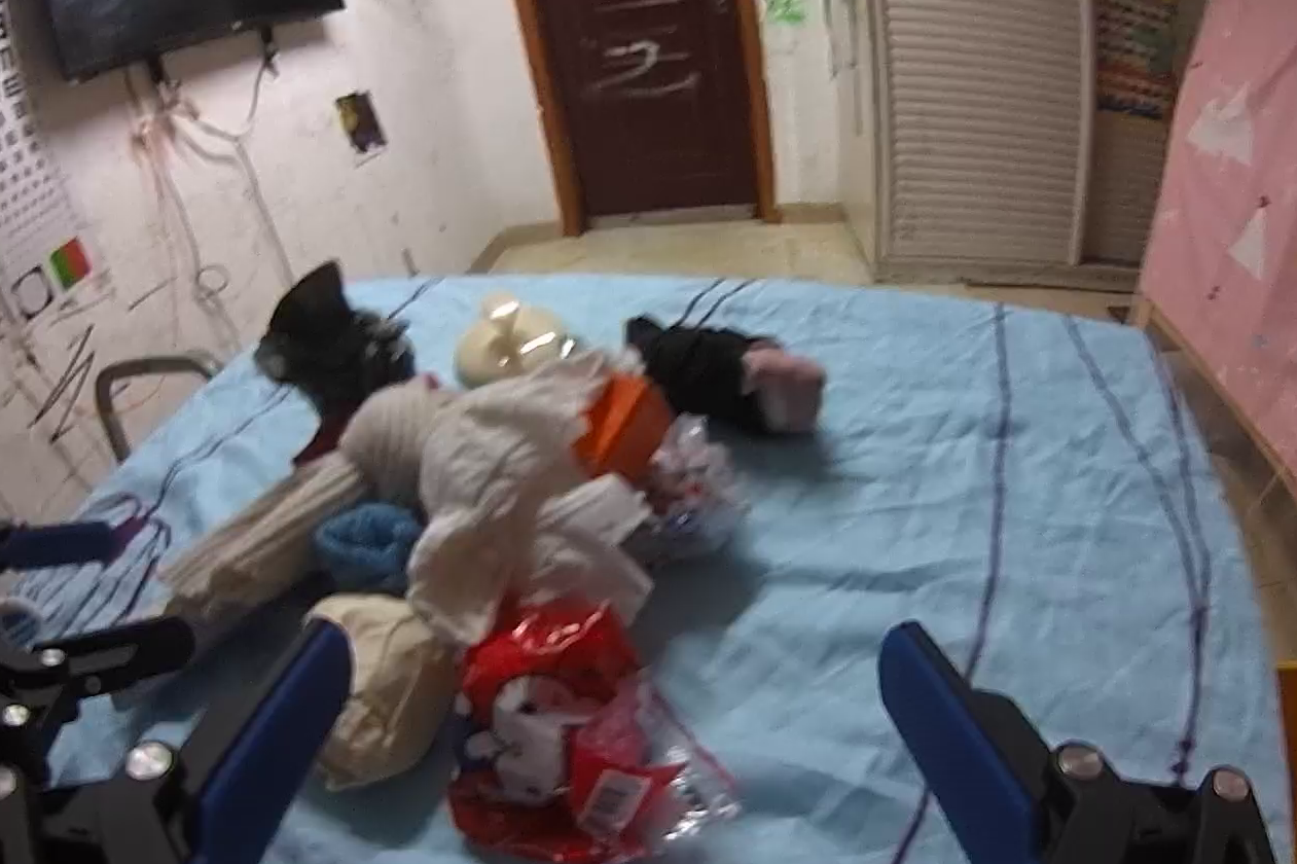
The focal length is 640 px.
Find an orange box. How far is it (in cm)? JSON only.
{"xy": [628, 418], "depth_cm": 18.3}
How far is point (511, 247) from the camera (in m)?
2.650
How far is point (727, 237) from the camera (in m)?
2.354
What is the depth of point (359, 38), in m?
1.516
